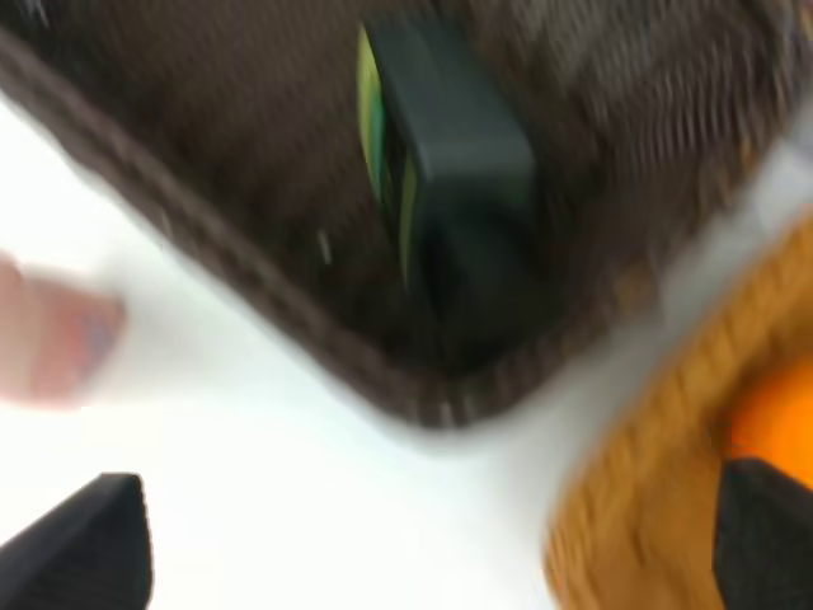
Question: Gripper needs to go left or right to reach the orange-tan basket seen at (630, 545)?
Answer: right

Question: Robot, how far forward along the gripper's axis is the orange seen at (771, 418) from your fingertips? Answer in centimetres.
Answer: 12.0

Question: Operator check: the orange seen at (771, 418) left or right of TCP?
Answer: right

Question: How big a vertical shift, in the gripper frame, aims the gripper at the orange-tan basket seen at (630, 545)? Answer in centimetres. Count up as positive.
Answer: -11.8

Question: What forward distance along the gripper's axis separates the fingertips from the orange-tan basket seen at (630, 545)? Answer in centimetres.
Answer: 13.5

